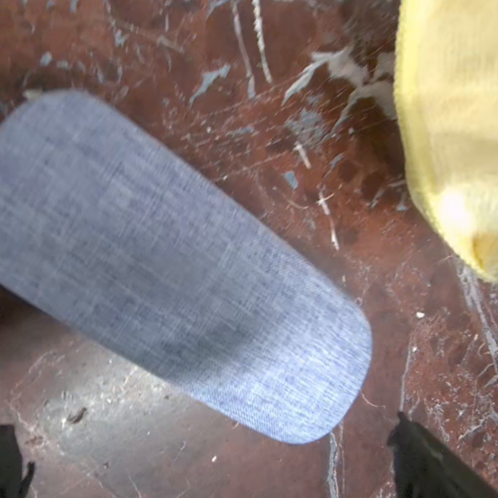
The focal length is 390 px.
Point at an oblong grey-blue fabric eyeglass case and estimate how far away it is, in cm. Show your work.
Position in the image: (94, 224)
Opposite edges: (111, 351), (226, 196)
Apparent size = sqrt((226 - 111)^2 + (351 - 196)^2) = 193 px
Actual size ≈ 5.8 cm
Depth = focal length * actual size / apparent size = 390 * 5.8 / 193 = 11.7 cm
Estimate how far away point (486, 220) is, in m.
0.129
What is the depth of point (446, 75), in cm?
13.3
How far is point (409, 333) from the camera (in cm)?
20.1
